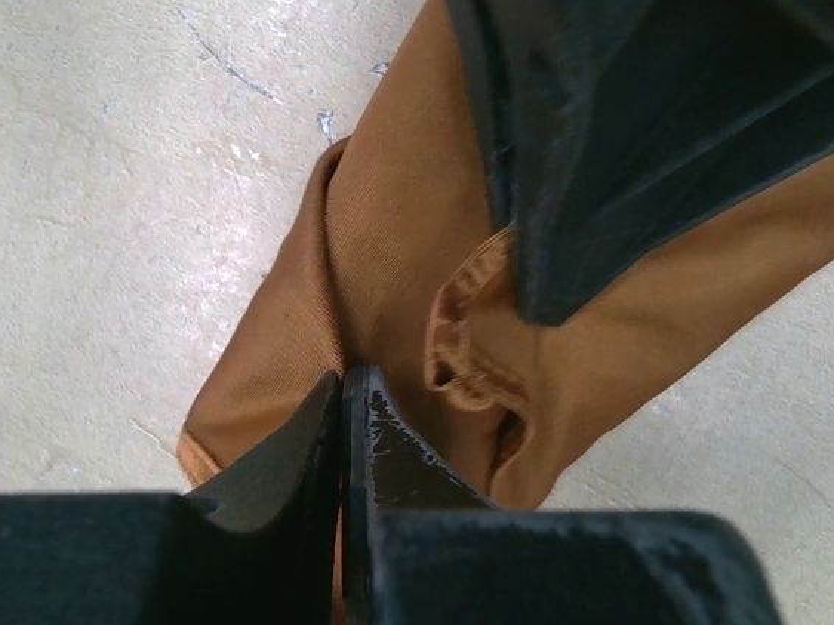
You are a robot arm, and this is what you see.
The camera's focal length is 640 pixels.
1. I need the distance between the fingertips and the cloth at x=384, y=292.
2.4 centimeters.
